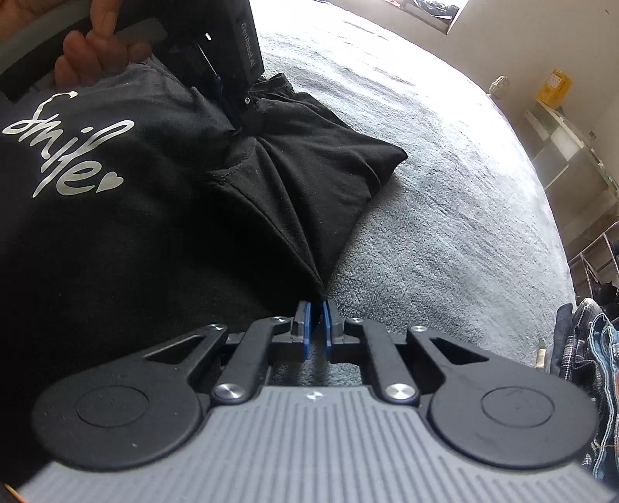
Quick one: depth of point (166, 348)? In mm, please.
73 mm

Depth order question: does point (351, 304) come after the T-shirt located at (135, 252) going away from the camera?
Yes

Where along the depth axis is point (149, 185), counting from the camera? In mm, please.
154 mm

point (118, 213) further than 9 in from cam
No

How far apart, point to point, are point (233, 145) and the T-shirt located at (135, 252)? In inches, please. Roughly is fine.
4 in

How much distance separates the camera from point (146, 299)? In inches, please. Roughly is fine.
5 in

